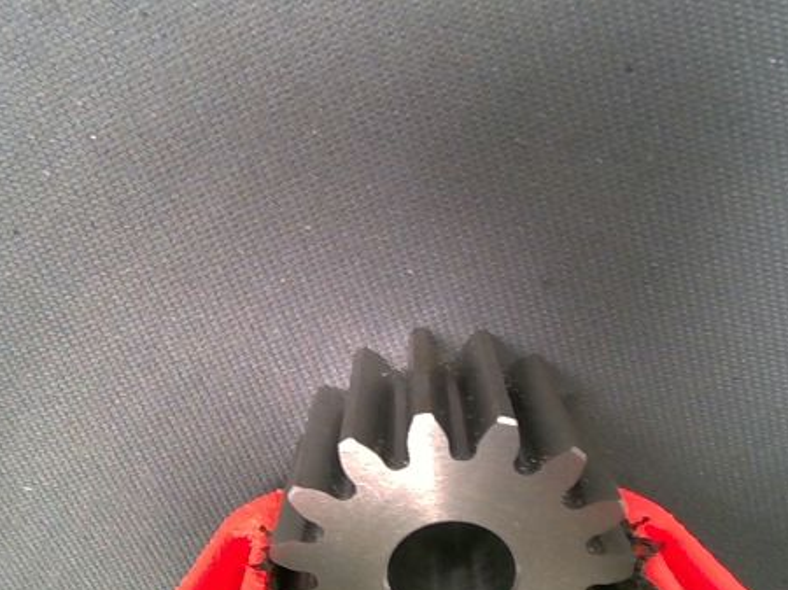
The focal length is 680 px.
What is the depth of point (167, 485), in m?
0.10
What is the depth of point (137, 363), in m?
0.09
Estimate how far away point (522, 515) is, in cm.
7.4
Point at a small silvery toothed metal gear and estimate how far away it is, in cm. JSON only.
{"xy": [473, 575], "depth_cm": 8.4}
